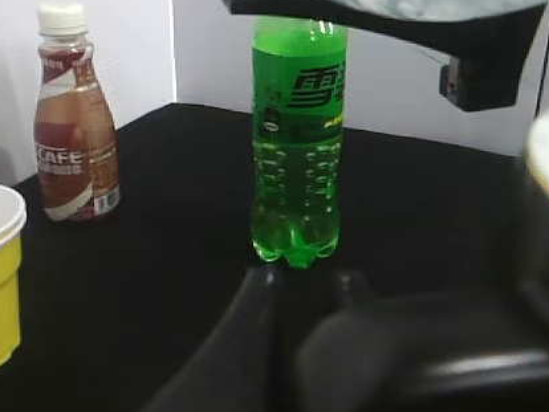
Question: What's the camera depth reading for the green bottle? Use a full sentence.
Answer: The green bottle is at a depth of 41.7 cm.

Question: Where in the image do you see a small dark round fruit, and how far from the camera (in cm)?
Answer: There isn't a small dark round fruit in this view.

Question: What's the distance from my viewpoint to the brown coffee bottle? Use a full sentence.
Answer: The camera is separated from the brown coffee bottle by 48.1 cm.

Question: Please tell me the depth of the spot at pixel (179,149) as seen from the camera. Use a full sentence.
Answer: Relative to the camera, the spot at pixel (179,149) sits at a depth of 64.3 cm.

